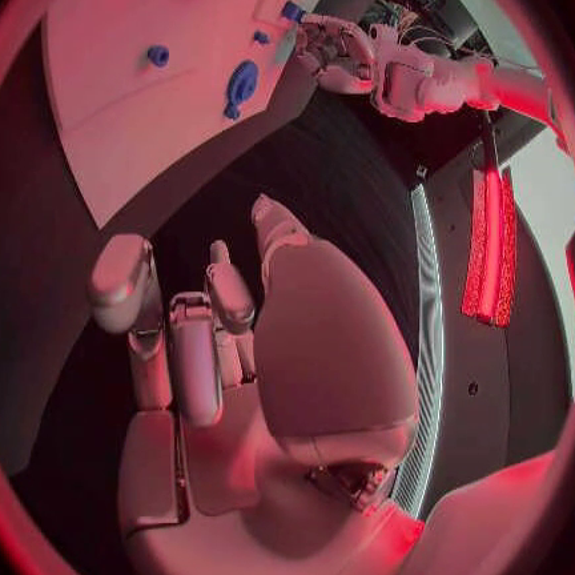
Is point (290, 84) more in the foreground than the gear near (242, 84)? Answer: no
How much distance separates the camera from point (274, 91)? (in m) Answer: Its depth is about 0.314 m.
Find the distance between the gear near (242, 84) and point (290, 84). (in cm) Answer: They're about 26.1 cm apart.
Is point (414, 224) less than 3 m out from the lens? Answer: yes
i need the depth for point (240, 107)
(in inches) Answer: Looks like 9.7 in.
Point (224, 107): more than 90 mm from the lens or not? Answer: yes
